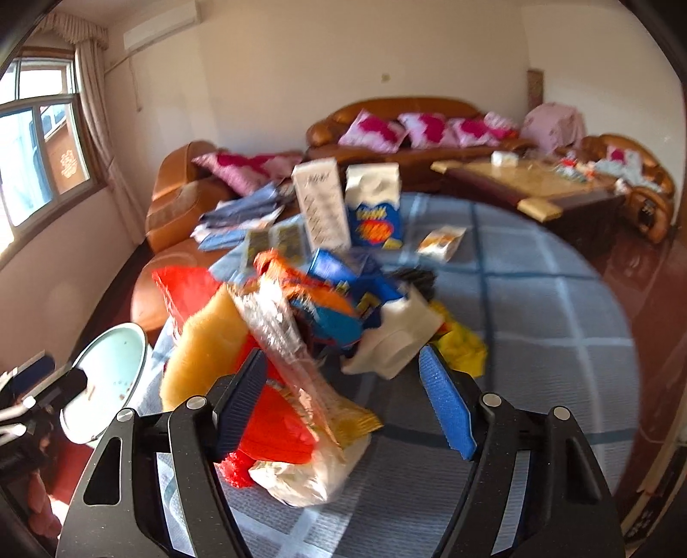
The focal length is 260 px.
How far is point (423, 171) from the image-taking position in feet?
5.905

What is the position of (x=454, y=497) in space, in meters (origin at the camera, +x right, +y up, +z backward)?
(0.075, -0.140, -0.118)

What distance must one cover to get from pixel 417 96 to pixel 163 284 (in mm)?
2936

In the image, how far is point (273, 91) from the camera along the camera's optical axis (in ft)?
6.679

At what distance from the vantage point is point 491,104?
244.7 centimetres

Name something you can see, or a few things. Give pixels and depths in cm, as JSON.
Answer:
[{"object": "blue checked cloth", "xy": [537, 344], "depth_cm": 19.4}, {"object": "low coffee table", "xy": [537, 185], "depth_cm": 94.7}]

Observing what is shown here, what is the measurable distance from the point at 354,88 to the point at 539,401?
291.6 centimetres

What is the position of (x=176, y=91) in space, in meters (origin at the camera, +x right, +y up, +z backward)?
(-1.593, 1.863, -1.710)

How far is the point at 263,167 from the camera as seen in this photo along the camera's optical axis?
5.242 ft

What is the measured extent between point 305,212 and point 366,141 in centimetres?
190.7

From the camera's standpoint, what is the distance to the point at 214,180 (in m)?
1.324

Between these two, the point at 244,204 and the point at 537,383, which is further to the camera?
the point at 244,204

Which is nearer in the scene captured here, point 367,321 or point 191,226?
point 367,321

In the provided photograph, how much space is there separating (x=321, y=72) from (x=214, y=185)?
70.26 inches

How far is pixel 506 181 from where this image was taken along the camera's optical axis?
3.329 feet

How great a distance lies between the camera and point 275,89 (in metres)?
2.026

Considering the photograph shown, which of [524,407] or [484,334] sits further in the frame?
[484,334]

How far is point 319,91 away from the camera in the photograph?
2.144 m
